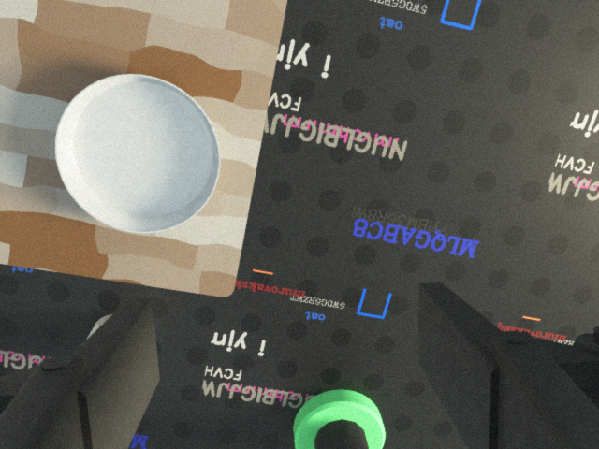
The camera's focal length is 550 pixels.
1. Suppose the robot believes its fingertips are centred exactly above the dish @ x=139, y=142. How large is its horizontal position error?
0.105 m
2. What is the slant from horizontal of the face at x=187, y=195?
1°
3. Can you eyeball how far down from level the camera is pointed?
70°
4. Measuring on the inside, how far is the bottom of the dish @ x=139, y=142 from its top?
0.020 m
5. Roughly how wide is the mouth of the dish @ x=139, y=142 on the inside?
0.124 m
